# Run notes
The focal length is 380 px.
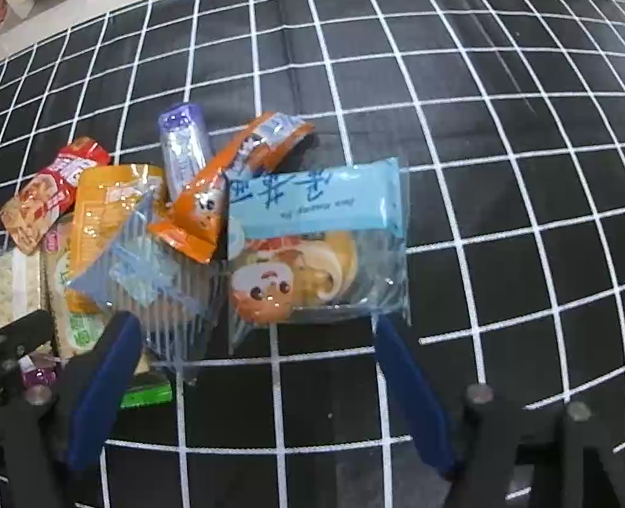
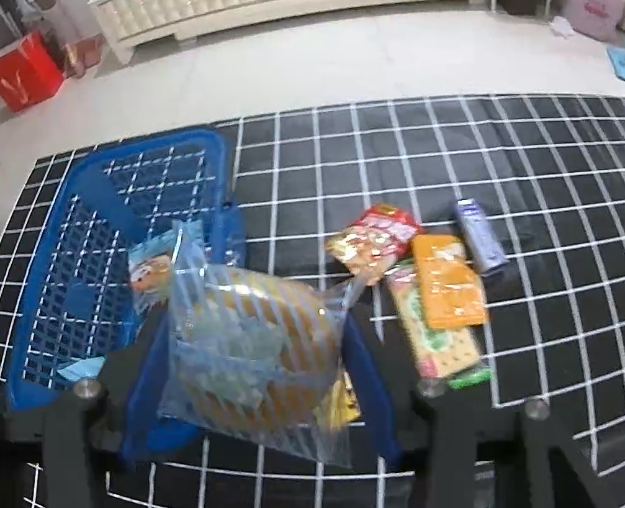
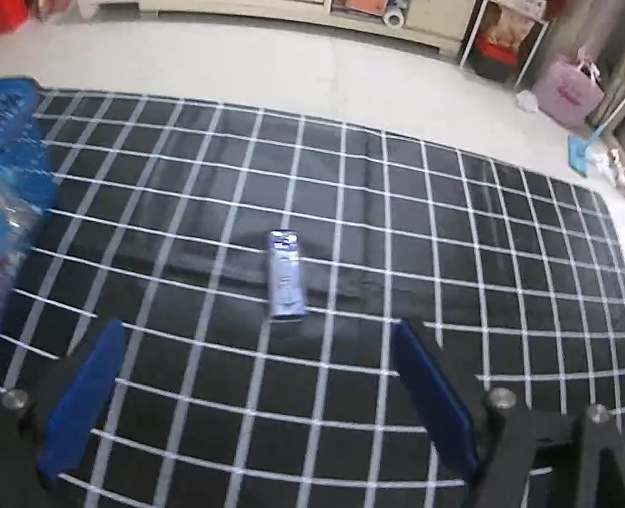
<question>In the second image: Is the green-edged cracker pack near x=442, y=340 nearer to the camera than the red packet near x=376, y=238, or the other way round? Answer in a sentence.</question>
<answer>Of the red packet near x=376, y=238 and the green-edged cracker pack near x=442, y=340, the one in front from the camera's view is the green-edged cracker pack.</answer>
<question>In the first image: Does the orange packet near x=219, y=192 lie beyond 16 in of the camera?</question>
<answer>no</answer>
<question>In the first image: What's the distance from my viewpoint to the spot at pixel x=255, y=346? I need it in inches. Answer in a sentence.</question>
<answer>The camera is separated from the spot at pixel x=255, y=346 by 7.3 in.</answer>
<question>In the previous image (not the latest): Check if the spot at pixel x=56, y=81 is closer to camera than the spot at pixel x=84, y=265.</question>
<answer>no</answer>
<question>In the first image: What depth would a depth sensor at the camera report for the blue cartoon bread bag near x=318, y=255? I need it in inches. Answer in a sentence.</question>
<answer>The distance between the lens and the blue cartoon bread bag near x=318, y=255 is 6.3 in.</answer>
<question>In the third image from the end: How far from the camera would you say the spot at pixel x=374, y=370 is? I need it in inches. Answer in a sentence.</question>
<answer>Along the camera's viewing axis, the spot at pixel x=374, y=370 is 7.0 in out.</answer>
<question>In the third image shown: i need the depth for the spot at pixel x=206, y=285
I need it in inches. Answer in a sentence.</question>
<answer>The z-distance from the camera to the spot at pixel x=206, y=285 is 12.3 in.</answer>
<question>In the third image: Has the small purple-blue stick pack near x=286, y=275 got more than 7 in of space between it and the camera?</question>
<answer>yes</answer>
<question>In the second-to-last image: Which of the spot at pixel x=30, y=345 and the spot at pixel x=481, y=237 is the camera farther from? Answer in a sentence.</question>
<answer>Of the spot at pixel x=30, y=345 and the spot at pixel x=481, y=237, the one farther from the camera is the spot at pixel x=481, y=237.</answer>
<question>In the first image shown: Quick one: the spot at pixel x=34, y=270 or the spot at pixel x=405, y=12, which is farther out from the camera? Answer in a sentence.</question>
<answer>Between the spot at pixel x=34, y=270 and the spot at pixel x=405, y=12, the one that lies farther from the camera is the spot at pixel x=405, y=12.</answer>
